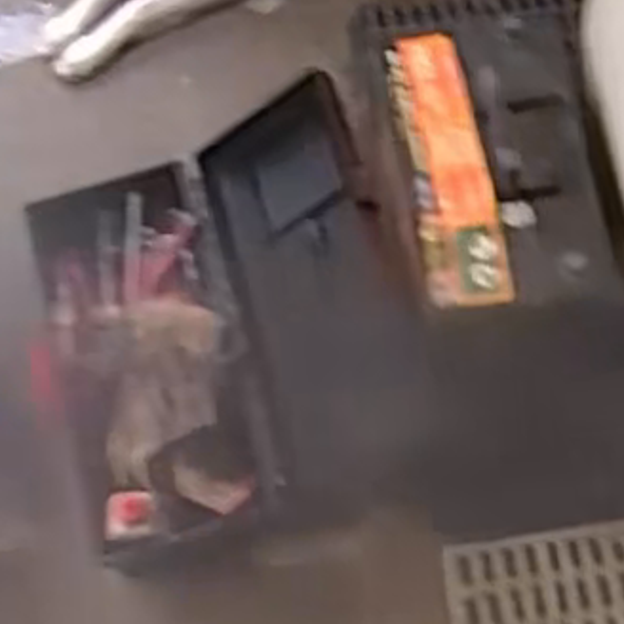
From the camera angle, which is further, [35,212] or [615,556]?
[35,212]

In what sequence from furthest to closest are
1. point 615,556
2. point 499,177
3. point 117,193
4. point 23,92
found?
point 23,92, point 117,193, point 615,556, point 499,177

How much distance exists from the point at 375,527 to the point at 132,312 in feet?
0.991

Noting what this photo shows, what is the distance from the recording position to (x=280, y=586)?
1226 millimetres

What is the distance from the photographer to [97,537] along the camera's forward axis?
1230 millimetres

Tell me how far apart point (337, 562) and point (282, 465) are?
0.100 metres

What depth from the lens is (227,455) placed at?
4.069 ft

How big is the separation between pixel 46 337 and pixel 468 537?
440mm

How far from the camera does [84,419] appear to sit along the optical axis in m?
1.252

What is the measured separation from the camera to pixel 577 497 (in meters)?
1.248

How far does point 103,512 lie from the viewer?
48.25 inches

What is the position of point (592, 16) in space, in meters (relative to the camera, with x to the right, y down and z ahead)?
(0.256, -0.270, 1.211)

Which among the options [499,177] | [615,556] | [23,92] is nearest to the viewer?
[499,177]

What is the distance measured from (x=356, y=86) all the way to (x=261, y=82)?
111mm

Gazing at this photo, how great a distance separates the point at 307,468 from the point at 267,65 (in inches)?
19.00

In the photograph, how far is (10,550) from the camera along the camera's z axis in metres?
1.249

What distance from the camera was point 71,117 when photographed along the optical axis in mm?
1493

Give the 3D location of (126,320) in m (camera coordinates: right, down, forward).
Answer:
(-0.173, 0.007, 1.291)

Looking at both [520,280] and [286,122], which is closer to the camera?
[520,280]

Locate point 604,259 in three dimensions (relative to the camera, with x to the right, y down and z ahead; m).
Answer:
(0.251, -0.045, 1.152)

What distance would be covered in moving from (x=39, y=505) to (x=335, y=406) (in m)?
0.280

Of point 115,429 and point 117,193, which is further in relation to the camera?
point 117,193

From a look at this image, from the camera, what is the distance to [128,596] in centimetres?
122.2
